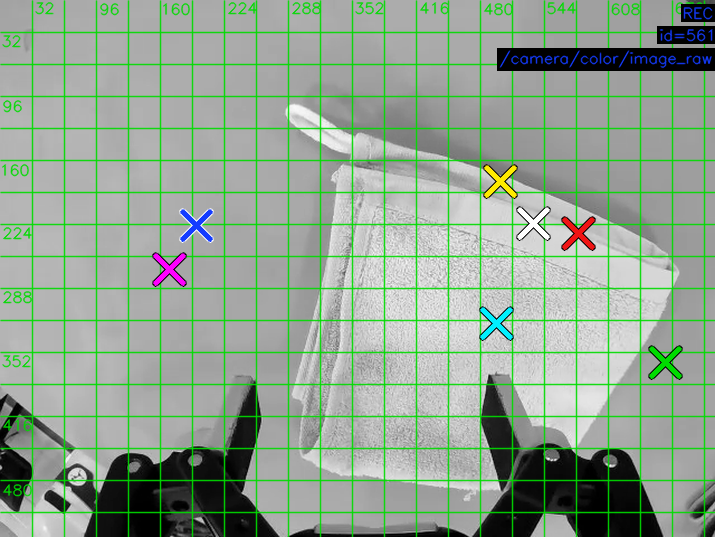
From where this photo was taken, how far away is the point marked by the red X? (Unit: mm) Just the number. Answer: 162
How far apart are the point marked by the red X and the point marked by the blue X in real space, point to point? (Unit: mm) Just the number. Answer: 210
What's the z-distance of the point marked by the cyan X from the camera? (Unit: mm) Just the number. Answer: 191
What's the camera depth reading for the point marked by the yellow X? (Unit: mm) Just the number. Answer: 172
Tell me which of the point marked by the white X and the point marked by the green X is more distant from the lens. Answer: point marked by the green X
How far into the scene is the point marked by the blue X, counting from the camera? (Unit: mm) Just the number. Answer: 233
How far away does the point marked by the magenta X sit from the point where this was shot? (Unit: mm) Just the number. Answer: 252
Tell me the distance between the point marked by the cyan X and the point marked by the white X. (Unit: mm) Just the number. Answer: 54
